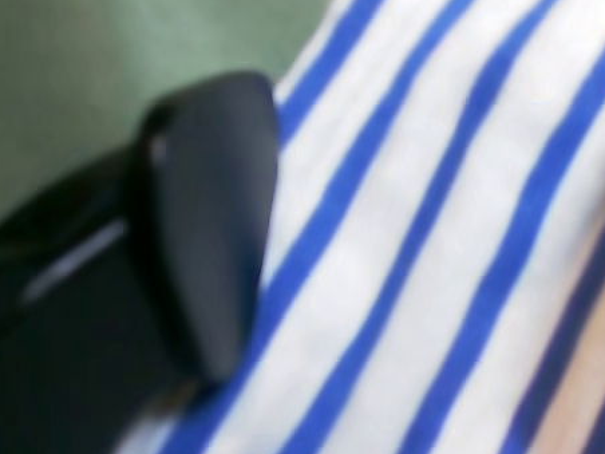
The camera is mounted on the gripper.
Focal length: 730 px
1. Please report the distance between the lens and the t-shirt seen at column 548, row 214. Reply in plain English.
Looks like 130 mm.
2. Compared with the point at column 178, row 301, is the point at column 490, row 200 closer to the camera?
no
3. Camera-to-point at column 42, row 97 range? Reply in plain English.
Looks like 146 mm.
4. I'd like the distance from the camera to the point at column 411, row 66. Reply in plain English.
It's 139 mm away.
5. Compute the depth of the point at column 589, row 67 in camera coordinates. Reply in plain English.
It's about 134 mm away.
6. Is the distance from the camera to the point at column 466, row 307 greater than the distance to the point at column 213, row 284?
yes
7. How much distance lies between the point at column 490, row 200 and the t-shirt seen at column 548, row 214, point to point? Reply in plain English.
Just about 11 mm.
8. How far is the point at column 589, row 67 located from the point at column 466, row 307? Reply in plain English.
That's roughly 53 mm.
